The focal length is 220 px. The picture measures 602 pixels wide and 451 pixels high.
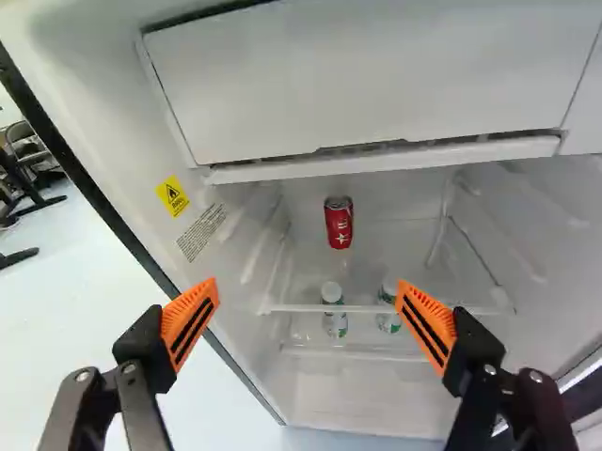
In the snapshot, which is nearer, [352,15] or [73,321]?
[352,15]

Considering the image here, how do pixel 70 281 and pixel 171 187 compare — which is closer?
pixel 171 187

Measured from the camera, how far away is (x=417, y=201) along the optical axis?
0.518 meters

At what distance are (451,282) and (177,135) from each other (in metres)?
0.577

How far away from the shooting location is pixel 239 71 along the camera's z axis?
176 mm

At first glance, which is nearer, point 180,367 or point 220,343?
point 180,367

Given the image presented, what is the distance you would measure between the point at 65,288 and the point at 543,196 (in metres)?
1.826

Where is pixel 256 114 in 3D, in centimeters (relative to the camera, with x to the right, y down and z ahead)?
(-4.8, -10.7, 19.6)

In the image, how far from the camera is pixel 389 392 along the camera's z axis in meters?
0.583

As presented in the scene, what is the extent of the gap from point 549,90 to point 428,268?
1.638 feet

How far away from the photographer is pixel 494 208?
1.169 ft

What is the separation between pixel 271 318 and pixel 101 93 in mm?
406

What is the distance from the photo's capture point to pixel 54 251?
4.851 ft

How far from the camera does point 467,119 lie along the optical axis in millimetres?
185

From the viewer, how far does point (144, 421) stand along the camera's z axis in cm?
8.1

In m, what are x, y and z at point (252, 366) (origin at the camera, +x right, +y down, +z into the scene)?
(-0.096, 0.218, 0.371)

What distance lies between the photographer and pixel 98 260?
1314 millimetres
